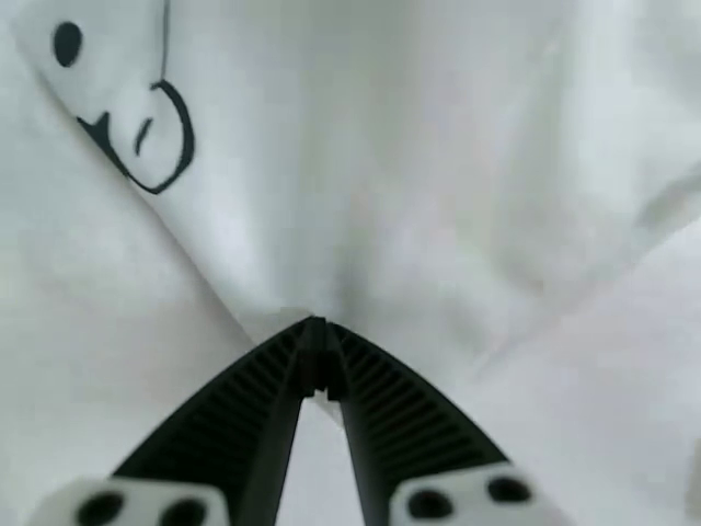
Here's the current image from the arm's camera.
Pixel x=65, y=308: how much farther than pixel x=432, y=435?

about 64 mm

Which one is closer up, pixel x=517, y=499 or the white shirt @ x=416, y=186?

pixel x=517, y=499

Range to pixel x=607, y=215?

about 142 mm

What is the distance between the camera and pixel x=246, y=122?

about 144 mm

